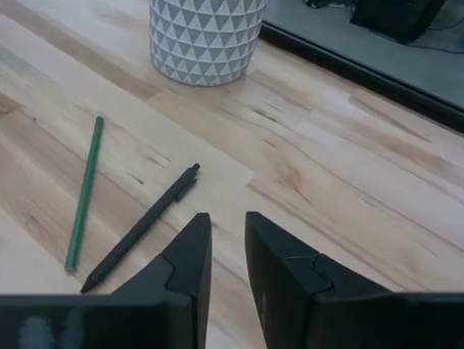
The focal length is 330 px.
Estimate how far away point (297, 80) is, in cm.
43.5
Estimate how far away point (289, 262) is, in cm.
7.0
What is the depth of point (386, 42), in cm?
243.3
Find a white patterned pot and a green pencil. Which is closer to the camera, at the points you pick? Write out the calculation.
White patterned pot: pixel (205, 11), depth ≈ 32.8 cm
Green pencil: pixel (89, 174), depth ≈ 29.6 cm
Depths: 29.6 < 32.8
Answer: green pencil
